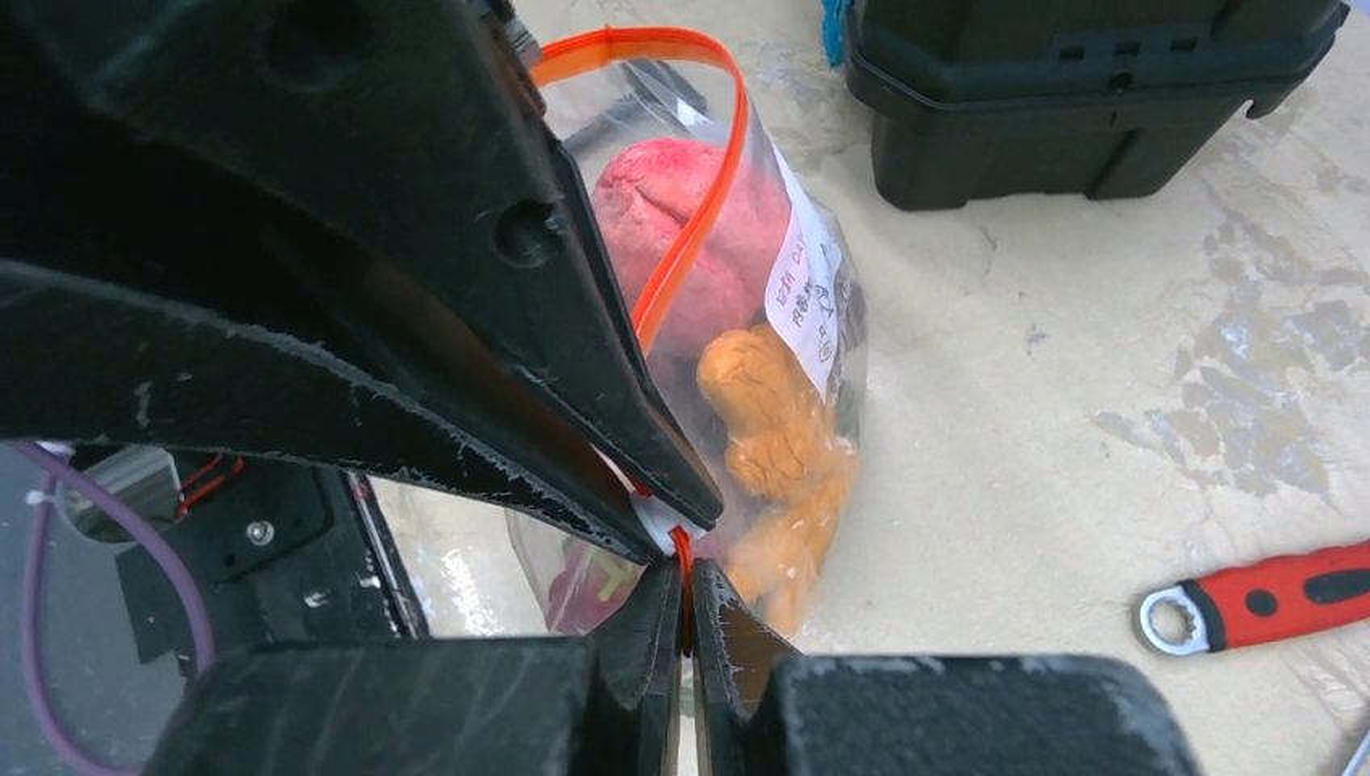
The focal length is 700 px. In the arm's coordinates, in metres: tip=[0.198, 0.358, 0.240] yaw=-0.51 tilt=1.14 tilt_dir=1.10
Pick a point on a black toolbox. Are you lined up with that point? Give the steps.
Black toolbox: at (1034, 96)
Going straight down, the gripper lands at: (725, 644)
Gap right in the image: about 0.156 m
Gap up in the image: about 0.232 m
Image right, in the arm's axes = (cos(yaw), sin(yaw)) = (cos(-0.51), sin(-0.51)) = (0.873, -0.488)
Image up, in the arm's axes = (-sin(yaw), cos(yaw)) = (0.488, 0.873)
Move = gap right * image right + gap up * image up = 0.156 * (0.873, -0.488) + 0.232 * (0.488, 0.873) = (0.249, 0.126) m
New position = tip + move = (0.198, 0.358) + (0.249, 0.126) = (0.447, 0.484) m
Length of the move = sqrt(0.249^2 + 0.126^2) = 0.279 m
Lined up (within 0.02 m)? 0.279 >= 0.02, so no
